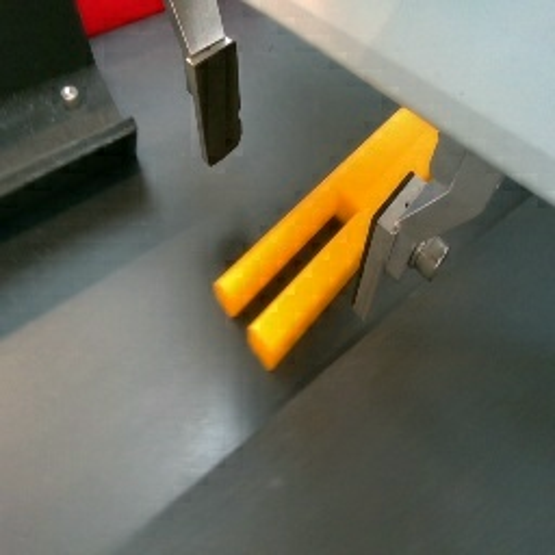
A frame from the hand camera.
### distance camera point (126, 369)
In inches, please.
Somewhere near 6 inches.

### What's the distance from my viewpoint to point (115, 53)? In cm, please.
Roughly 25 centimeters from the viewpoint.

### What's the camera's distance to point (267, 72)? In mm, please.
Its depth is about 245 millimeters.

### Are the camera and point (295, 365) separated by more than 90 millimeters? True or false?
True.

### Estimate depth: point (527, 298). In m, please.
That's 0.13 meters.

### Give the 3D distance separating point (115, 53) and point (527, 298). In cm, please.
Roughly 28 centimeters in a straight line.

